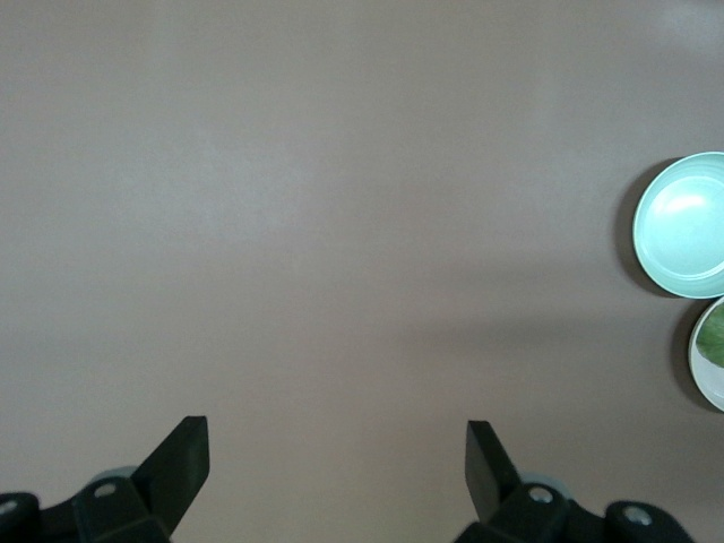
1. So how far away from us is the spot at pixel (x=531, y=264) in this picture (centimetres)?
Around 62.2 centimetres.
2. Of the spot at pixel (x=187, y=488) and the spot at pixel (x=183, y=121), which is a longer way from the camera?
The spot at pixel (x=183, y=121).
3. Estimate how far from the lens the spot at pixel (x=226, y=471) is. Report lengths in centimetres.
Around 65.5 centimetres.
